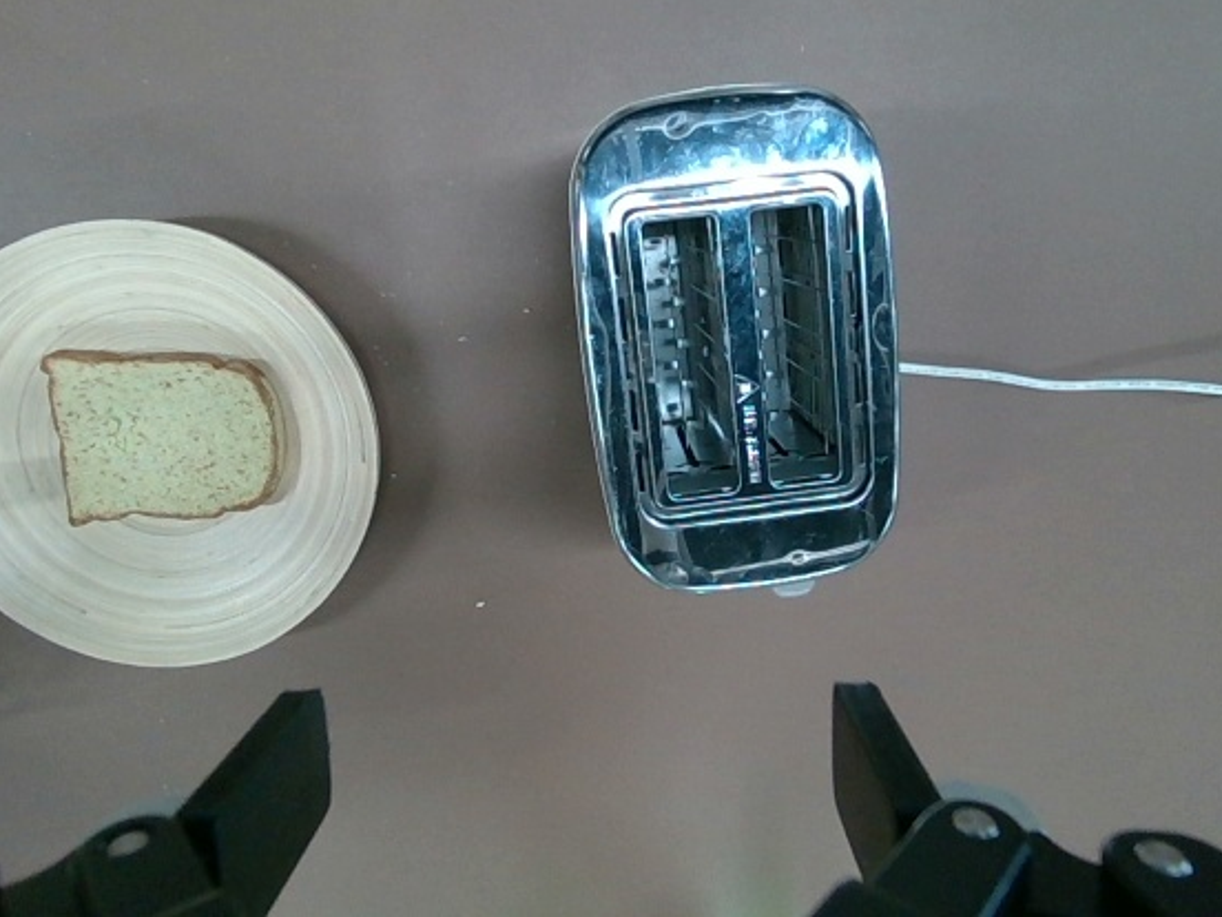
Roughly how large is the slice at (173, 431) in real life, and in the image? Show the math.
Physical size: about 14.1 cm
Edges: (60, 438), (276, 426)
Apparent size = sqrt((276 - 60)^2 + (438 - 426)^2) = 216 px
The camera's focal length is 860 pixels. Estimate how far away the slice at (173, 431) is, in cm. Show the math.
Depth = focal length * physical size / apparent size = 860 * 14.1 / 216 = 56.1 cm
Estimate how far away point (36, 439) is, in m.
0.570
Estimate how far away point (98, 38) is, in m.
0.541
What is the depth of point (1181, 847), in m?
0.095
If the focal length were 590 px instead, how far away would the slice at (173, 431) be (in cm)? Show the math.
Depth = focal length * physical size / apparent size = 590 * 14.1 / 216 = 38.5 cm
